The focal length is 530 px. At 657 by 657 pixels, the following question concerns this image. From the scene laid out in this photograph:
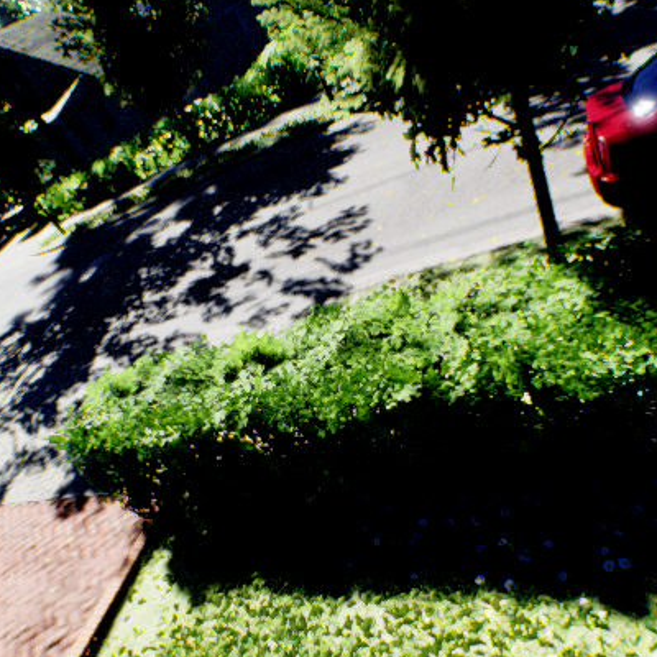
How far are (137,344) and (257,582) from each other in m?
7.16

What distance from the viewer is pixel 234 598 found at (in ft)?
16.1

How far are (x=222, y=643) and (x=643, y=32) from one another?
12430 millimetres

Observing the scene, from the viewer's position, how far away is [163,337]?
10.5m

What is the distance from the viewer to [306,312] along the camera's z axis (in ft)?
28.1

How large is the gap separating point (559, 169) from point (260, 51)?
2392cm

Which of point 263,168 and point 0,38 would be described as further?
point 0,38

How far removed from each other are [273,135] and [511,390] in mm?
15529

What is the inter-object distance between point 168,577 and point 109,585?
892 mm

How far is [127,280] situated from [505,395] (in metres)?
12.6

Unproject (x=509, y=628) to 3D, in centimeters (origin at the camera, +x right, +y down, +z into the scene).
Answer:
(132, 219, 363)

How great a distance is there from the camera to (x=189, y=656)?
14.7 ft

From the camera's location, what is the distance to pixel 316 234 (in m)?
10.9

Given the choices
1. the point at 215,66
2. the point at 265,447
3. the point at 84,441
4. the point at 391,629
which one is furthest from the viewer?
the point at 215,66

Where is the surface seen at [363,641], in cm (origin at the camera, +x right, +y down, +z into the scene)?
(28, 249, 390)

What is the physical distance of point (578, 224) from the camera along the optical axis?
7.15 m

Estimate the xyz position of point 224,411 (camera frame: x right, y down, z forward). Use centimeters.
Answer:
(-96, 77, 469)

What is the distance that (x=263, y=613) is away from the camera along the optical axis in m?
4.52

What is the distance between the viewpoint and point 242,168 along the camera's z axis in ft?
56.4

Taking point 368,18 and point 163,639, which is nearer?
point 368,18

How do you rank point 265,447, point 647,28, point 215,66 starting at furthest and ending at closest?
point 215,66, point 647,28, point 265,447

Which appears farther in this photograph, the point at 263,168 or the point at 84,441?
the point at 263,168

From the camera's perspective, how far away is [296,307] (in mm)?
8991
